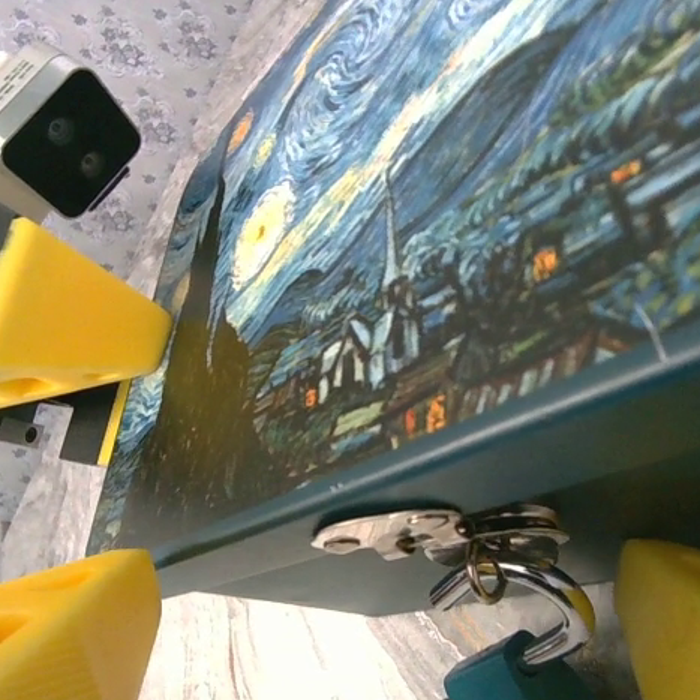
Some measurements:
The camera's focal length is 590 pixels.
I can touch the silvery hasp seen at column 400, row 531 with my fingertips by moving 0.1cm right, 2.4cm up and 1.7cm back.
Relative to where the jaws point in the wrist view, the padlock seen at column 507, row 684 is 1.9cm down.
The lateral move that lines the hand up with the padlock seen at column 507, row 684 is 2.0cm right.
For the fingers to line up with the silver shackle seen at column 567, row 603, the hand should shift 2.5cm right.
